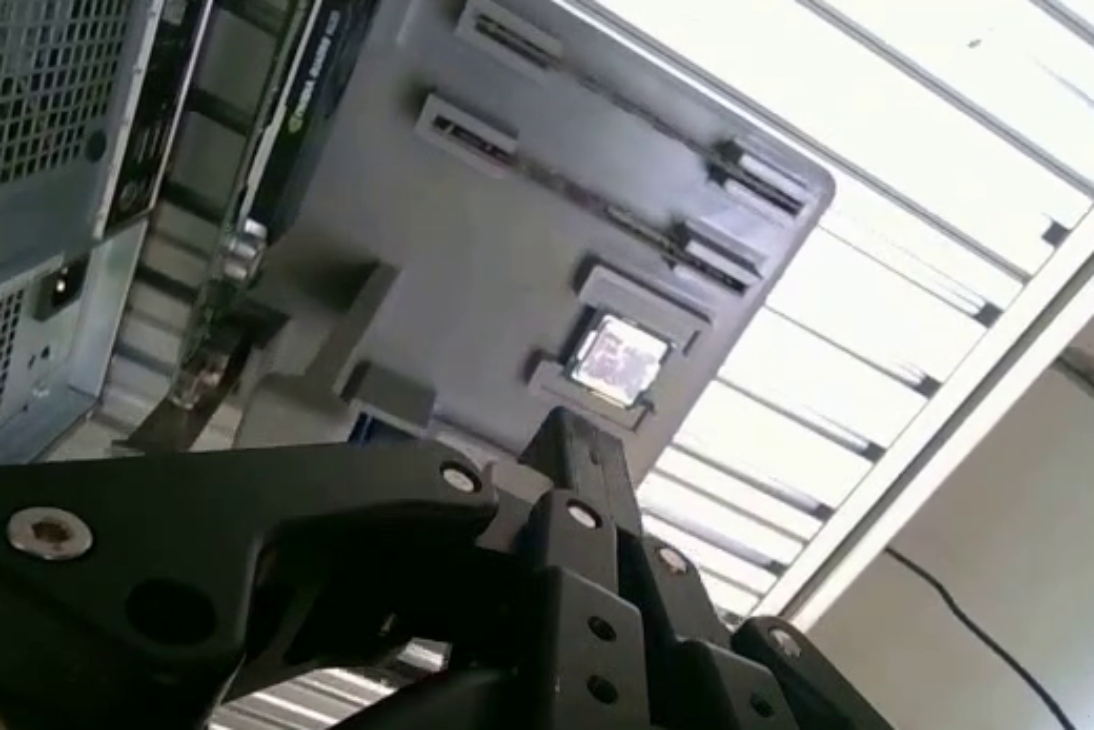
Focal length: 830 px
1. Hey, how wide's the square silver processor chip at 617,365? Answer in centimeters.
3.7 cm
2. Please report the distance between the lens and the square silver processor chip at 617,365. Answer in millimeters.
356 mm
